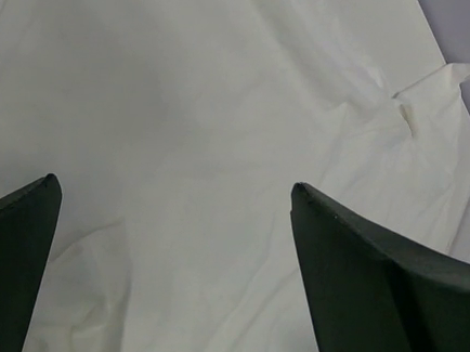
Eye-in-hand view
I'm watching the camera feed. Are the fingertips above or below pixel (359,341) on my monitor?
above
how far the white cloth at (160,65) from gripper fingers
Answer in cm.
18.3 centimetres
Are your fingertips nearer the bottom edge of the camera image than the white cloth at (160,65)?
yes
